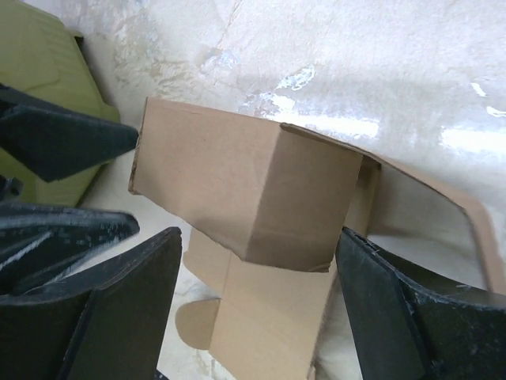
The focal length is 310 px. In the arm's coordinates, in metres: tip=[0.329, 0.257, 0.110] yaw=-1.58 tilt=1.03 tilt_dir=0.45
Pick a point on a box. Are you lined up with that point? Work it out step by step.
Box: at (267, 190)
Spot straight below the gripper: (256, 232)
Gap right in the picture ≈ 0.021 m
Gap up in the picture ≈ 0.019 m
Picture right, in the arm's axes = (cos(yaw), sin(yaw)) = (cos(-1.58), sin(-1.58)) = (-0.009, -1.000)
Picture up, in the arm's axes = (-sin(yaw), cos(yaw)) = (1.000, -0.009)
Move = gap right * picture right + gap up * picture up = 0.021 * (-0.009, -1.000) + 0.019 * (1.000, -0.009) = (0.019, -0.021) m
New position = tip + move = (0.329, 0.257) + (0.019, -0.021) = (0.348, 0.236) m
Distance to move = sqrt(0.019^2 + (-0.021)^2) = 0.028 m
Lined up (within 0.02 m)? 0.028 >= 0.02, so no
